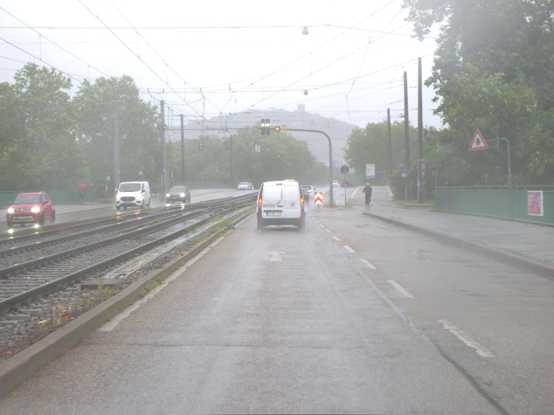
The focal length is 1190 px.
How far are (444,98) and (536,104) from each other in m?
11.2

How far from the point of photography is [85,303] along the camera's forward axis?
15.3m

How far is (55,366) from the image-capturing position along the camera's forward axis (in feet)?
32.5

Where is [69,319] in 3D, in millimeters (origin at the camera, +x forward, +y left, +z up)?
(12980, 2261, -1212)

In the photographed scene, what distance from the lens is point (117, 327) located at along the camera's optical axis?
12874 millimetres

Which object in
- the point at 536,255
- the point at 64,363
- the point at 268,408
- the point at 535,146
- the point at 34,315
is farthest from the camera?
the point at 535,146

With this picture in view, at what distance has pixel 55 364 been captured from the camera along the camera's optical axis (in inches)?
390

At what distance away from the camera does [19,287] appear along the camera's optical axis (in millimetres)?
18830

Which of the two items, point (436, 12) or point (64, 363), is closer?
point (64, 363)

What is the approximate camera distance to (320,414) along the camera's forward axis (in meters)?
7.98

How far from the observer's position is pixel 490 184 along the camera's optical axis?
49.6m

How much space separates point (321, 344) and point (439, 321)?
257 centimetres

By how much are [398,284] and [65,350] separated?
9114 millimetres

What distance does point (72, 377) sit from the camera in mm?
9544

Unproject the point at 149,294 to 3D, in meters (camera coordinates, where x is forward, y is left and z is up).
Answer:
(16.48, 1.77, -1.20)

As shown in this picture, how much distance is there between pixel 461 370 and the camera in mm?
10058

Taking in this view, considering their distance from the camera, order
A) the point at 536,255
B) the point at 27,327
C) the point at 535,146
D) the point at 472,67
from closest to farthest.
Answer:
the point at 27,327 → the point at 536,255 → the point at 535,146 → the point at 472,67

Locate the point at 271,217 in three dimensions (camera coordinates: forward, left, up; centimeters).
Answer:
(4219, 21, -36)

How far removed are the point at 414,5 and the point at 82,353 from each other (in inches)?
2489

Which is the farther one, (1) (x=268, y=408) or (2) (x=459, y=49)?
(2) (x=459, y=49)

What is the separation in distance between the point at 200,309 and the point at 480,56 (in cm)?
5302

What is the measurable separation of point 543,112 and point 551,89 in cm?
543
